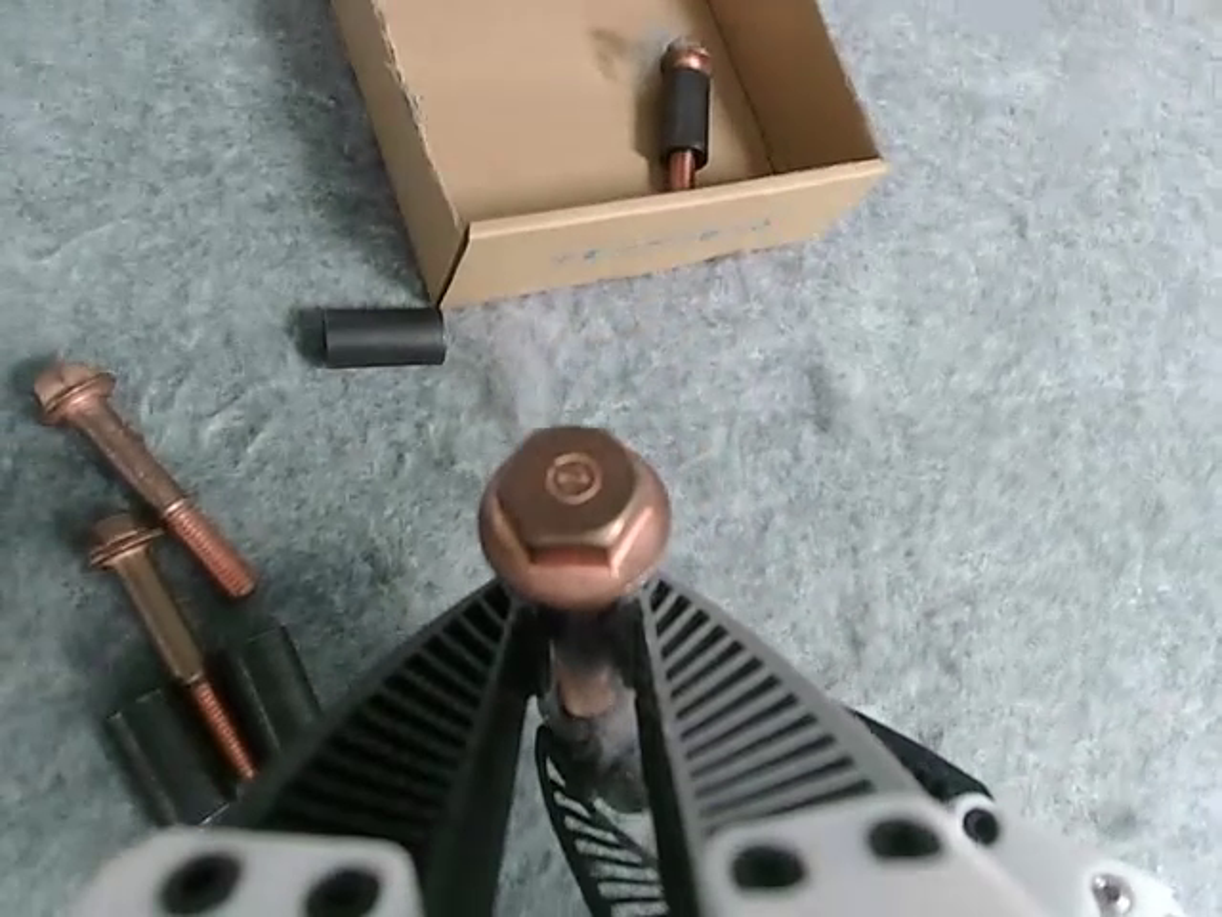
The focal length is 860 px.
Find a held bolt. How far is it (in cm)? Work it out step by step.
Position in the image: (573, 516)
Edge pixels: (522, 597), (669, 520)
Span in the image = √((669 - 522)² + (597 - 520)²) = 166 px
True span ≈ 1.8 cm
Depth = focal length × true span / span in the image = 860 × 1.8 / 166 = 9.3 cm
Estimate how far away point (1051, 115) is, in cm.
39.8
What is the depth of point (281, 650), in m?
0.220
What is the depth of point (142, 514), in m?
0.227
